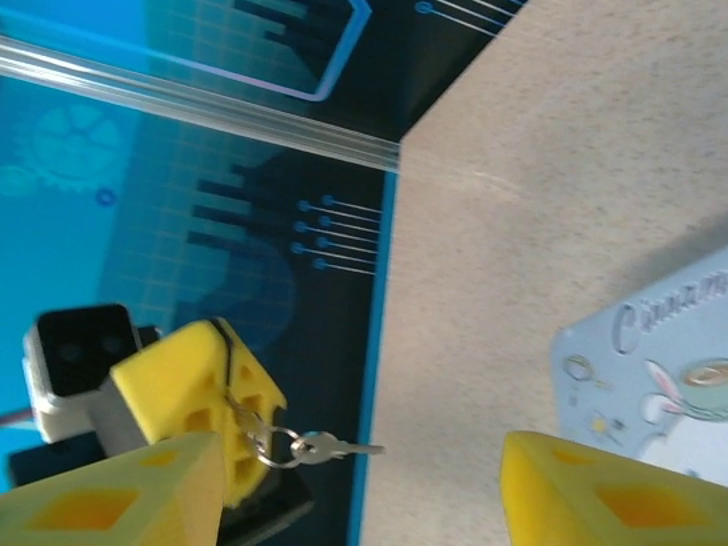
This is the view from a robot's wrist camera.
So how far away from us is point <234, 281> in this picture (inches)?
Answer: 31.4
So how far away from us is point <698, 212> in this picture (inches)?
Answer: 12.1
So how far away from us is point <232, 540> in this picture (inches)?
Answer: 7.7
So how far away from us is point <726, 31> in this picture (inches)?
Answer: 12.2
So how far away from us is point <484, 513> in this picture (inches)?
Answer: 17.7
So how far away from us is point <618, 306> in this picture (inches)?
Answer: 9.9
